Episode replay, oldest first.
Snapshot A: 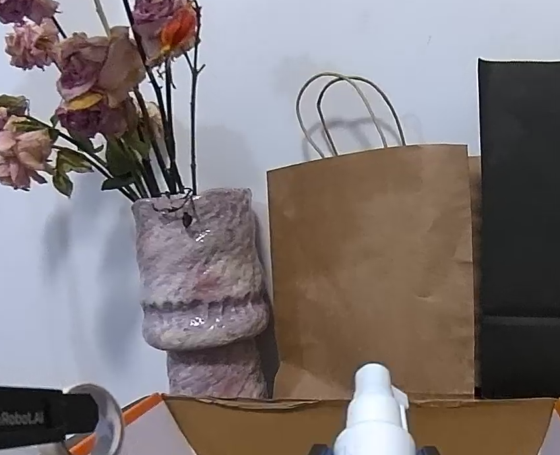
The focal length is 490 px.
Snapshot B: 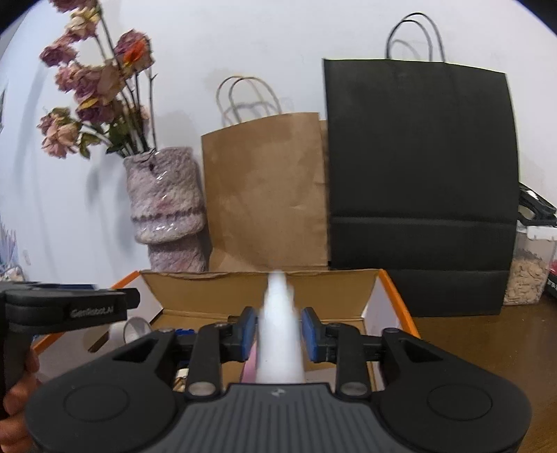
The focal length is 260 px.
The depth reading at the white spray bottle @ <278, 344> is 0.11 metres.
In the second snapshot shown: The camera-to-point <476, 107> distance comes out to 0.20 metres.
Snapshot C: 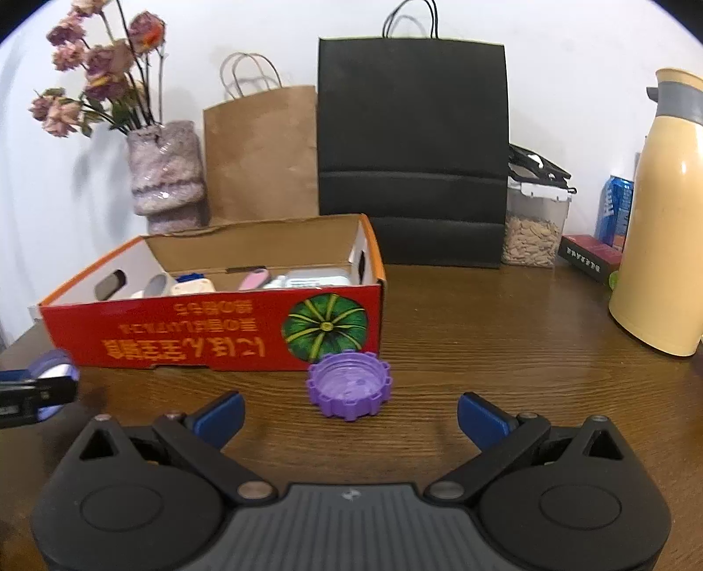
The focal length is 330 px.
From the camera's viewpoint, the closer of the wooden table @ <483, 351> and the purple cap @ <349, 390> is the purple cap.
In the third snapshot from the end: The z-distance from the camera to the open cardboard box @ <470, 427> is 0.32 metres.
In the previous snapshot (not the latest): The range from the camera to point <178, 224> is 0.39 metres.
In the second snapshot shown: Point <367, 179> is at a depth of 0.28 metres.
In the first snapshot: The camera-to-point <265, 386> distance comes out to 0.51 metres.
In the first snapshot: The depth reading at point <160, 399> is 0.40 metres.
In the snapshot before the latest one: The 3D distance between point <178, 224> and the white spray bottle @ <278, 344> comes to 0.33 metres.
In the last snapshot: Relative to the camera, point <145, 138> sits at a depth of 0.38 metres.
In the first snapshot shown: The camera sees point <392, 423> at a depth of 0.13 metres.
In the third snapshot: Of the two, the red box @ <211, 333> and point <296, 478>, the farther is the red box @ <211, 333>.
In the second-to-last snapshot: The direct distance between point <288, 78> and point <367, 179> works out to 0.23 metres.
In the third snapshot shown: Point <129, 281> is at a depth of 0.36 metres.
